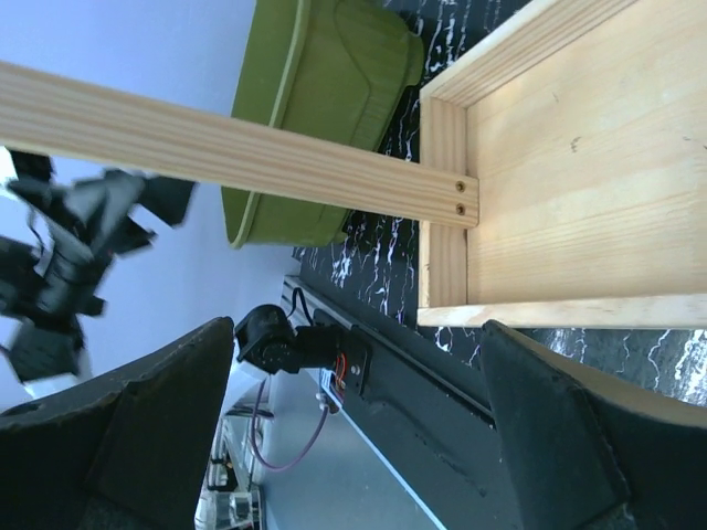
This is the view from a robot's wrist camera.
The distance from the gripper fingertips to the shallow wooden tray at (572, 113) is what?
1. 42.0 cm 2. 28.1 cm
2. 28.1 cm

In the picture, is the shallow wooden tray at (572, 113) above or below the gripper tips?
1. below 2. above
2. above

